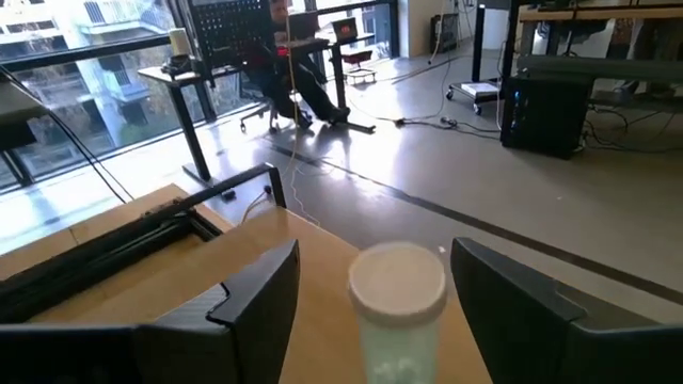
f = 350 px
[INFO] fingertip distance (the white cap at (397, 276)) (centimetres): 1.7
